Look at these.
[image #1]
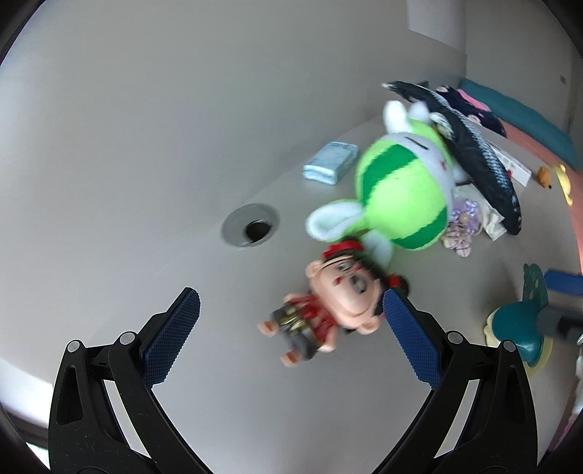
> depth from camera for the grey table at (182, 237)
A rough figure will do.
about 0.23 metres
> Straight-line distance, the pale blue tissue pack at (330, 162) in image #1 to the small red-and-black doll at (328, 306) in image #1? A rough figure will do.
about 0.19 metres
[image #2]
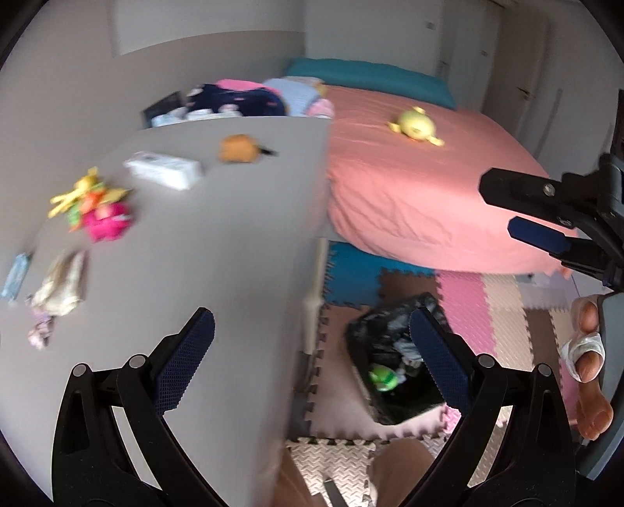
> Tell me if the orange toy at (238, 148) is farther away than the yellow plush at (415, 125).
no
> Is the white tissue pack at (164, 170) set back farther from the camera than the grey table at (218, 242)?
yes
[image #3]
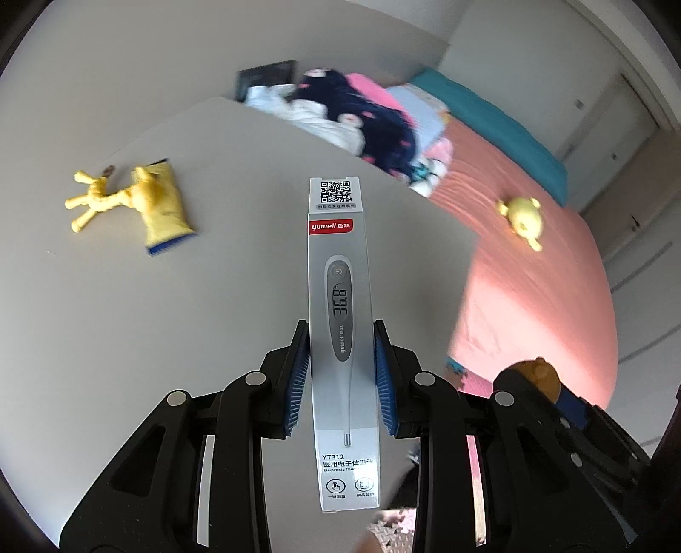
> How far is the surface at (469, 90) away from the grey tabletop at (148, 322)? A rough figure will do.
about 2.05 metres
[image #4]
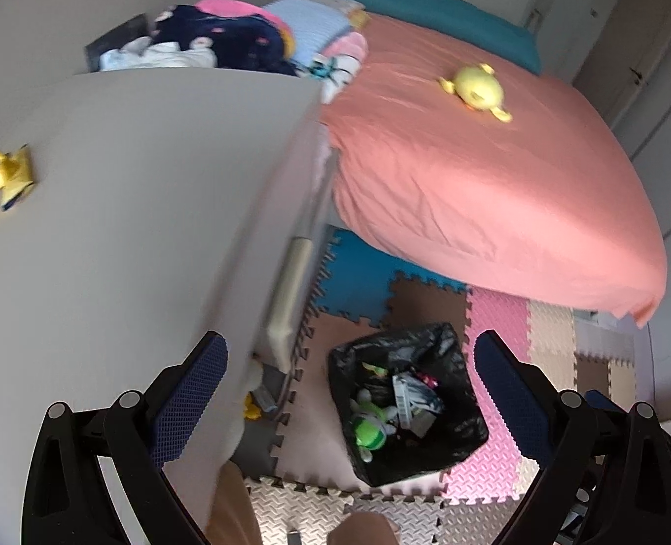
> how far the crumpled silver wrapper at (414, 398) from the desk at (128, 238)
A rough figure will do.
about 0.79 metres
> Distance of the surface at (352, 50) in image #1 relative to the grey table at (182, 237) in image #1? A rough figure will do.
about 0.37 metres
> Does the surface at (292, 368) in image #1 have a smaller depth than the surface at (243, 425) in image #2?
no
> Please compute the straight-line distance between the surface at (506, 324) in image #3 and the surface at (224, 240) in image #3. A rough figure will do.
about 0.87 metres
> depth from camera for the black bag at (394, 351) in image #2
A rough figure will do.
about 0.78 metres
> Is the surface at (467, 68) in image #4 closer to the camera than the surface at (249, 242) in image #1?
no
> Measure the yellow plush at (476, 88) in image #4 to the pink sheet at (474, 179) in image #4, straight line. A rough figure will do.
about 0.36 metres
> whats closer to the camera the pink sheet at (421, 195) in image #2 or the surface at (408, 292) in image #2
the pink sheet at (421, 195) in image #2
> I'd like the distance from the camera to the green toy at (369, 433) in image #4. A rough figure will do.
about 0.62 metres
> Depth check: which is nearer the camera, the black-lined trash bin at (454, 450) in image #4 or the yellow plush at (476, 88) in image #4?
the black-lined trash bin
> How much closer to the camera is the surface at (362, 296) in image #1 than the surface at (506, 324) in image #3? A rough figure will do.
0.61 metres
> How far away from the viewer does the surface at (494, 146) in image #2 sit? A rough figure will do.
about 1.04 metres
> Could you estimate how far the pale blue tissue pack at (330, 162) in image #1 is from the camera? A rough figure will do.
about 0.26 metres
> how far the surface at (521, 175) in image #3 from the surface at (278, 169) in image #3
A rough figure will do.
about 1.63 metres
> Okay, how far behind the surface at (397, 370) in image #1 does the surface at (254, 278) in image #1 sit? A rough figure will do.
about 0.07 metres
